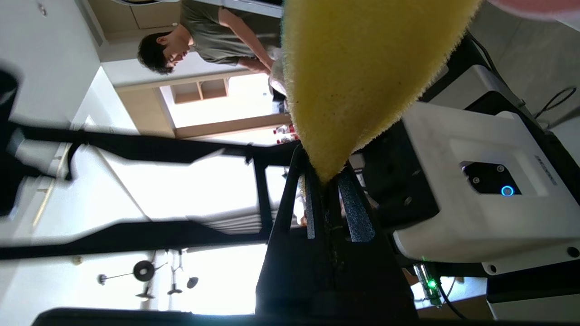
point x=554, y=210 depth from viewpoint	31 cm
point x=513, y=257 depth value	38 cm
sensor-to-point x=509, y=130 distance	36 cm
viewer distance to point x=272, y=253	8 cm
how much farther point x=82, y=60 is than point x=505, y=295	211 cm
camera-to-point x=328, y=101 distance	9 cm
